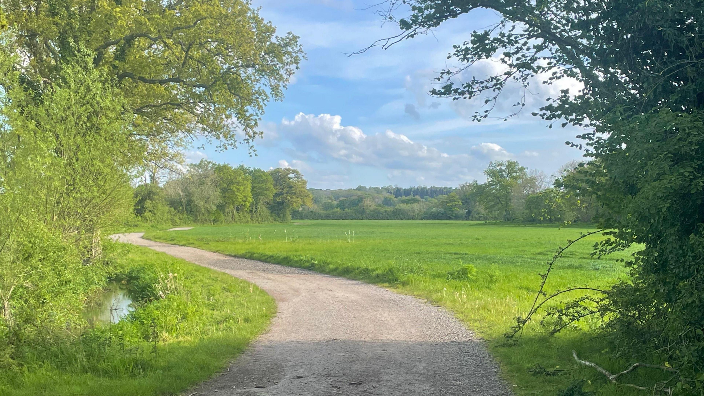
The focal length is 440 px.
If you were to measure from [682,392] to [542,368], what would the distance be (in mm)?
1775

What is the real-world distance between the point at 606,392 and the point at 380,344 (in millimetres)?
3810

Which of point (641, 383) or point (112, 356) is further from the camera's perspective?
point (112, 356)

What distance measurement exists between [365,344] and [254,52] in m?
14.1

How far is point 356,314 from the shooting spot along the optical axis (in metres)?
10.8

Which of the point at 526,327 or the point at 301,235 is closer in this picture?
the point at 526,327

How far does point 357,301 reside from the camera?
41.1 feet

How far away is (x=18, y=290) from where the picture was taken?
8148 mm

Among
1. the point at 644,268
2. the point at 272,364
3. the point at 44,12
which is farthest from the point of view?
the point at 44,12

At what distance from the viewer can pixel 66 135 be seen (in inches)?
407

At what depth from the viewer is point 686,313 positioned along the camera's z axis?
4469 millimetres

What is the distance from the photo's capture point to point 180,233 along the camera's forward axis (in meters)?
51.3

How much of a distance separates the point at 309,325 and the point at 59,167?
6403 mm

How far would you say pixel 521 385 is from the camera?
5879mm

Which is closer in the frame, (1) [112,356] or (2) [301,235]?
(1) [112,356]

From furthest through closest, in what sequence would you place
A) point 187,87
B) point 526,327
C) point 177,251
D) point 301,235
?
point 301,235 → point 177,251 → point 187,87 → point 526,327

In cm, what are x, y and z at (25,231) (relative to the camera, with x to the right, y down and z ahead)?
(-599, 61, 810)

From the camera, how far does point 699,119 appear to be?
4.80m

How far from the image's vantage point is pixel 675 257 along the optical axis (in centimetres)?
478

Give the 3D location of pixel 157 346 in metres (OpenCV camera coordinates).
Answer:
(-3.50, 2.67, 7.95)

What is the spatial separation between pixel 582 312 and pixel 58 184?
10580 mm

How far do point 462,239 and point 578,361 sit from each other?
134 ft

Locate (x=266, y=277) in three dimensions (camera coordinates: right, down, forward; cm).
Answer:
(-358, 331, 1841)
